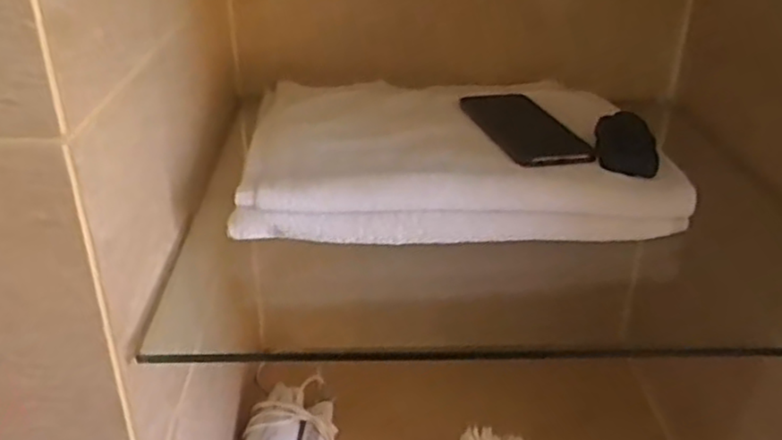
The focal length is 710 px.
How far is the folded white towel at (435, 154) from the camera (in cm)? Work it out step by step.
Edges: (236, 191), (696, 191)
Real size ~ 47.9 cm
Size in pixels = 696 - 236 = 460 px
Depth = focal length * real size / size in pixels = 710 * 47.9 / 460 = 73.9 cm
